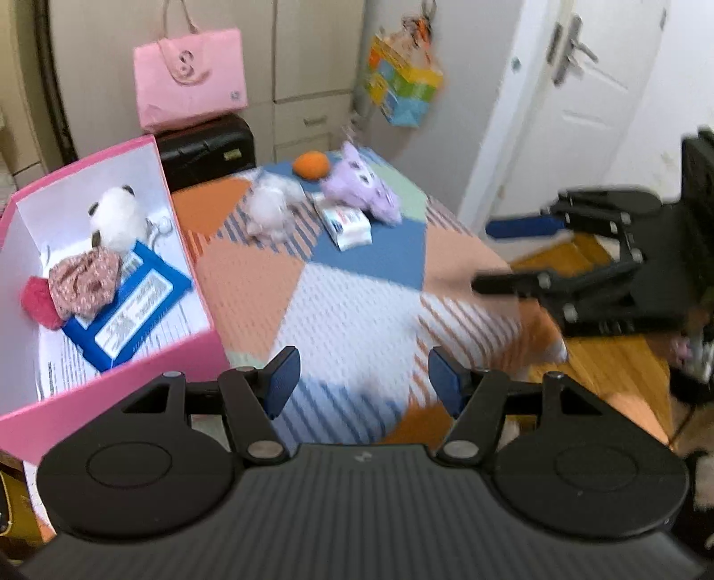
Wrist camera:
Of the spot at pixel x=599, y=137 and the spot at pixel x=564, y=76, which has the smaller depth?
The spot at pixel x=564, y=76.
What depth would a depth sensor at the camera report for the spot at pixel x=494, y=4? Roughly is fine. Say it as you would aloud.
Fifty-six centimetres.
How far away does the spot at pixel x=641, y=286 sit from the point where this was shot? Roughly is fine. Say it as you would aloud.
Thirteen centimetres.
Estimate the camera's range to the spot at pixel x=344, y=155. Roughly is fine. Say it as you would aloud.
Thirty-nine centimetres.
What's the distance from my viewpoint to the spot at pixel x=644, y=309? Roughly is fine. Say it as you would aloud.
Twelve centimetres.
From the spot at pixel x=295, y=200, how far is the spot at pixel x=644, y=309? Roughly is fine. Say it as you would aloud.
Thirty-four centimetres.
